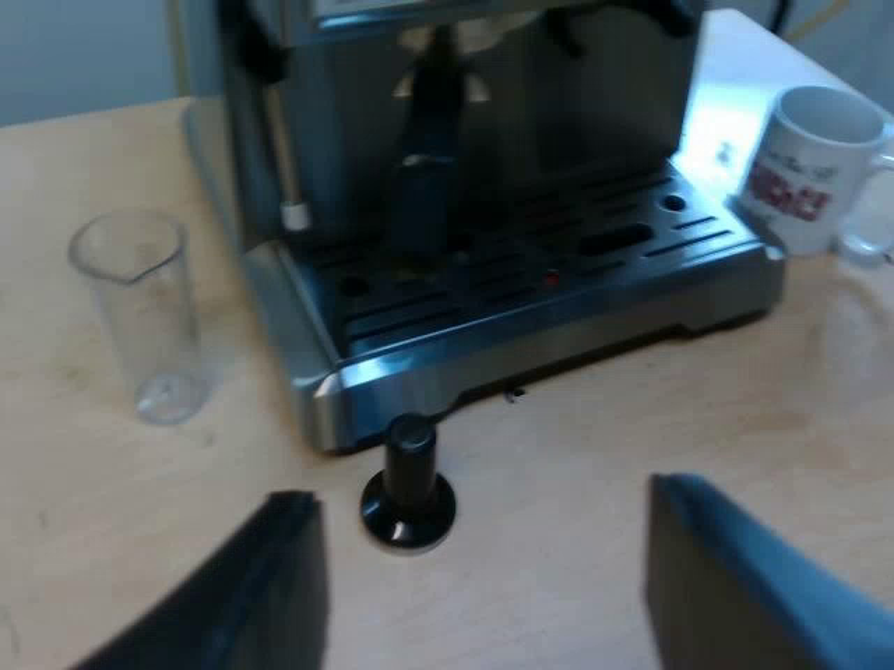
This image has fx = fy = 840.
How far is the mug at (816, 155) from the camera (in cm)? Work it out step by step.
Real size ≈ 11.7 cm
Opposite edges: (811, 254), (821, 87)
Apparent size = √((821 - 811)² + (254 - 87)²) = 167 px
Distance from the camera = focal length × real size / apparent size = 840 × 11.7 / 167 = 58.9 cm
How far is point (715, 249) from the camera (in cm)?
52.3
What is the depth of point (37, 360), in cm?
50.0
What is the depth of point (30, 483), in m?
0.442
